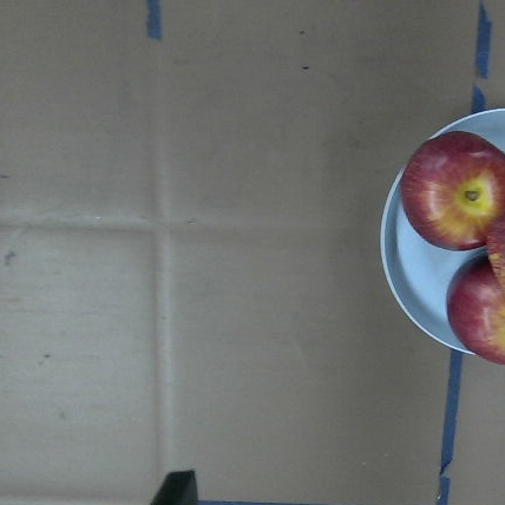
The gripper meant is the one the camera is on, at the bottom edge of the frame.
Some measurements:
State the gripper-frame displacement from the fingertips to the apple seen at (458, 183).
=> Right by 7.2 centimeters / up by 10.2 centimeters / forward by 19.5 centimeters
